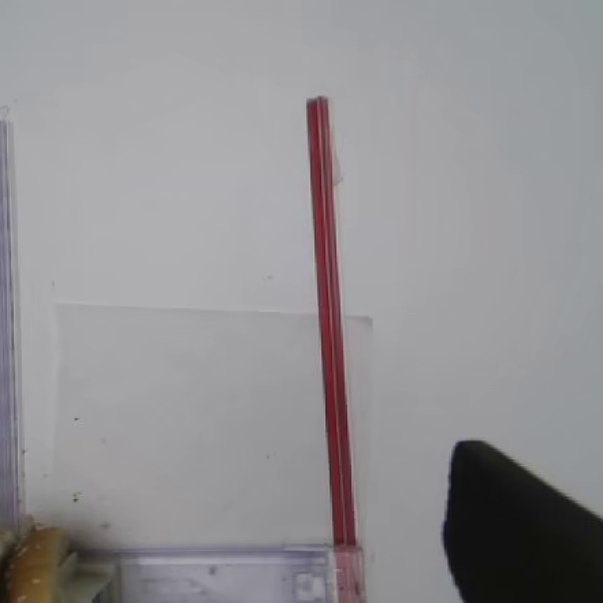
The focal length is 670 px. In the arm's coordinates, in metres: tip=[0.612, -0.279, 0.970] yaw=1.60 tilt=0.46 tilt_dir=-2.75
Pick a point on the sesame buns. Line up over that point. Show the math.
Sesame buns: pixel (17, 602)
Going straight down, the gripper lands at: (288, 397)
Error right in the image: about -0.098 m
Error up in the image: about -0.073 m
Image right, in the arm's axes = (cos(yaw), sin(yaw)) = (cos(1.60), sin(1.60)) = (-0.029, 1.000)
Image up, in the arm's axes = (-sin(yaw), cos(yaw)) = (-1.000, -0.029)
Move = error right * image right + error up * image up = -0.098 * (-0.029, 1.000) + (-0.073) * (-1.000, -0.029) = (0.076, -0.096) m
Goal = tip + move = (0.612, -0.279) + (0.076, -0.096) = (0.688, -0.375) m
Distance to move = sqrt(0.076^2 + (-0.096)^2) = 0.122 m
Already lined up (within 0.02 m)? 0.122 >= 0.02, so no
